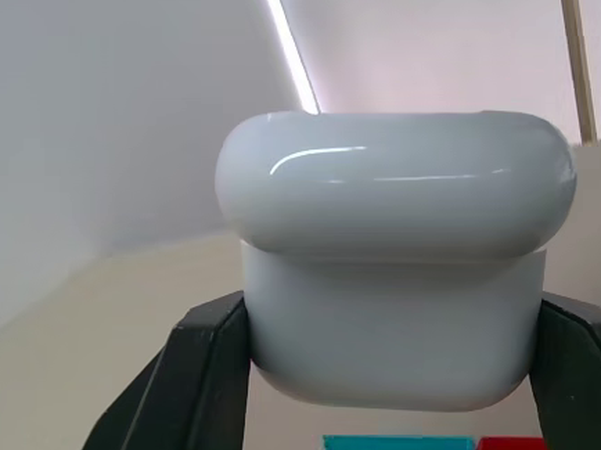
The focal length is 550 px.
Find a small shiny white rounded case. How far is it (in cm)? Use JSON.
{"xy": [393, 230], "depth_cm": 7.4}
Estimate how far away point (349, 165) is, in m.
0.073
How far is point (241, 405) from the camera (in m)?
0.092
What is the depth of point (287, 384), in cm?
9.4
